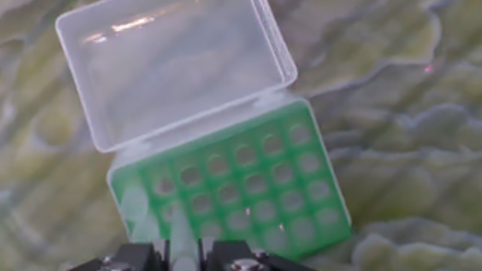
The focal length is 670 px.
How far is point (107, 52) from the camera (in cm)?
50.6
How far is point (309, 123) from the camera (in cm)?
38.7
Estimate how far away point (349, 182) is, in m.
0.535
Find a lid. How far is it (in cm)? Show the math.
Pixel: (172, 48)
Endpoints: (77, 87), (271, 13)
Apparent span = √((271 − 77)² + (87 − 13)²) = 208 px
Physical span ≈ 15.5 cm
Depth = focal length × physical span / apparent span = 670 × 15.5 / 208 = 49.9 cm
